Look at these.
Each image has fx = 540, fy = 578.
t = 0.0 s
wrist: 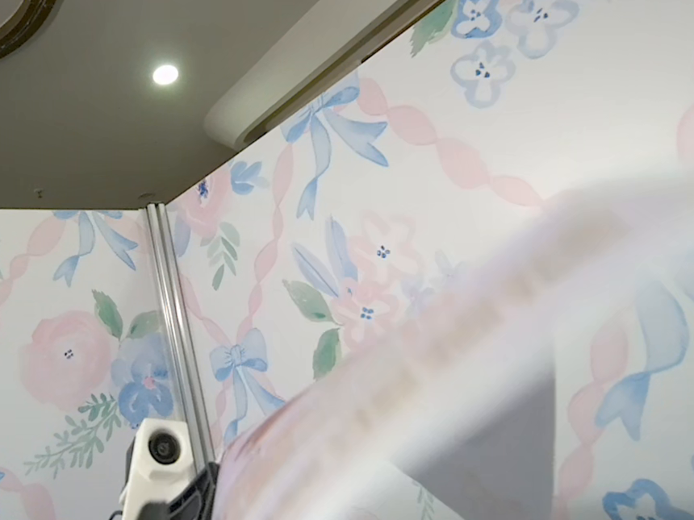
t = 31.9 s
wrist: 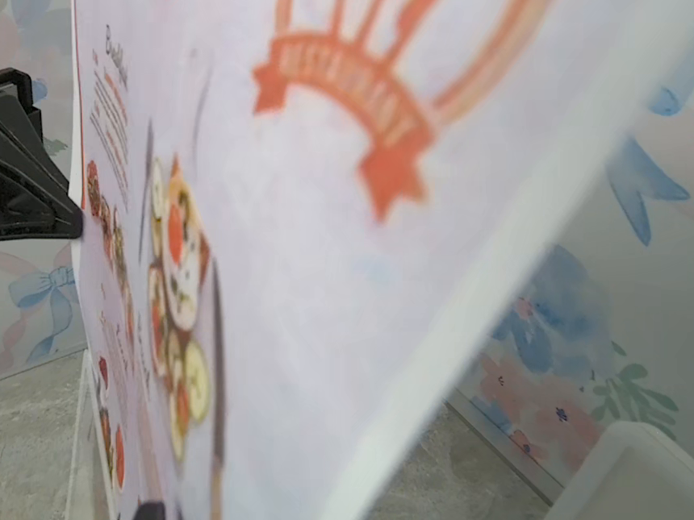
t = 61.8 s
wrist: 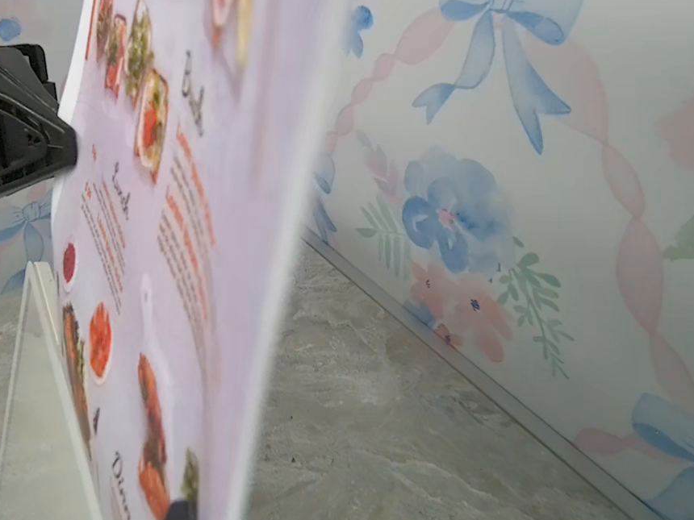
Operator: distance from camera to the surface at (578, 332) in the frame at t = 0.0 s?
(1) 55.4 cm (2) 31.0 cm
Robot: 1
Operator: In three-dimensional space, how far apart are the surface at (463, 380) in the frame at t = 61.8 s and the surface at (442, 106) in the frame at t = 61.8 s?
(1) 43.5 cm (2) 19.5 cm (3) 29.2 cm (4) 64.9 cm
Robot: 3
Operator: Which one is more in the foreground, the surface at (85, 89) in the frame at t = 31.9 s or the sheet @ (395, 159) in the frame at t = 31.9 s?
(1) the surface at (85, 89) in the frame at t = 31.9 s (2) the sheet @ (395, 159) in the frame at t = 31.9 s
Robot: 2
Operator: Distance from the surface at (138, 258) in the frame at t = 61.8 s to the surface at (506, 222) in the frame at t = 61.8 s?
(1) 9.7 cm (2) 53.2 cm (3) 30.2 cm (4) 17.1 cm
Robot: 2
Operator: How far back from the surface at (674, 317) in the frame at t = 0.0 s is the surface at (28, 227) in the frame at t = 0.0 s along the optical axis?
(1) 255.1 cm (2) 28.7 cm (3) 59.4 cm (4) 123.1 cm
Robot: 2
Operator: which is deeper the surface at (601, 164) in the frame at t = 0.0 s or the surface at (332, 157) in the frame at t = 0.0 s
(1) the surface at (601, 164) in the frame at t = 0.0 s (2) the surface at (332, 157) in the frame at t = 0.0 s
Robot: 2
